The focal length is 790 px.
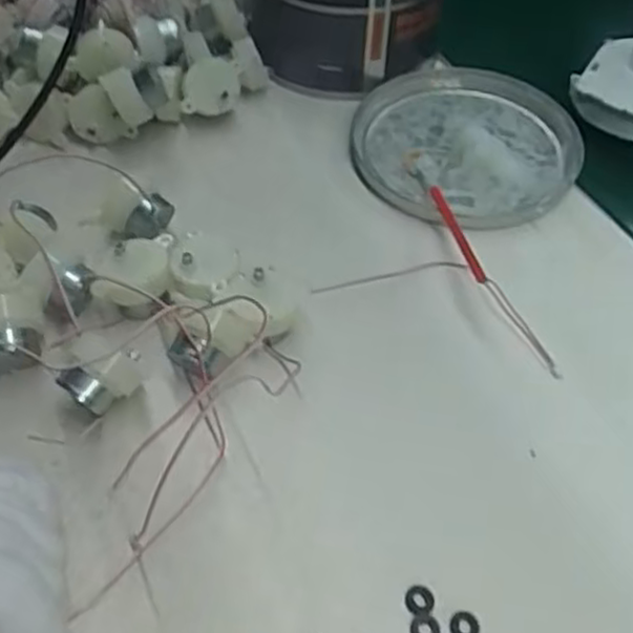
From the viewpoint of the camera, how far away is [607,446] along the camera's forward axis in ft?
1.10

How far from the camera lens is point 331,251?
39.0 cm

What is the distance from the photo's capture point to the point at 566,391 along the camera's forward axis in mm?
357

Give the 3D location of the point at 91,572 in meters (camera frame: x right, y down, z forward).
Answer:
(-0.083, 0.094, 0.304)

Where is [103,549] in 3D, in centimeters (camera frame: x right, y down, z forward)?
(-8.2, 8.9, 31.3)

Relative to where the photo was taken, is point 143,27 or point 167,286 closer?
point 167,286

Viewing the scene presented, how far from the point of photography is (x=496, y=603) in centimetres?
29.5

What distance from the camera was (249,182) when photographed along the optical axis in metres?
0.43

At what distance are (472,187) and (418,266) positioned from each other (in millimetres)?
74

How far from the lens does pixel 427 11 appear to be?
0.45 meters

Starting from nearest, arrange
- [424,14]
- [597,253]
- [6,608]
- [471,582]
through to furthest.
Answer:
[6,608] < [471,582] < [597,253] < [424,14]

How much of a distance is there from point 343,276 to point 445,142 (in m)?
0.13

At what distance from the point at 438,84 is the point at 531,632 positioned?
1.091ft

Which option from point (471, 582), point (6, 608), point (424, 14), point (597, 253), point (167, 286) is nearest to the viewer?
point (6, 608)

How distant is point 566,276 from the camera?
40.2 centimetres

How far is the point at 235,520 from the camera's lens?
31.7cm

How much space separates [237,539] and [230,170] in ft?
0.68

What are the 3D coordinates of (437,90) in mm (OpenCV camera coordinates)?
(77, -145, 494)

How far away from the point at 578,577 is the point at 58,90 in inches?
13.85

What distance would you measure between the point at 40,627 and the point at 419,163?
301mm

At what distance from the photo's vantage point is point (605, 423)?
0.34 meters

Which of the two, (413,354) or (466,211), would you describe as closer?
(413,354)
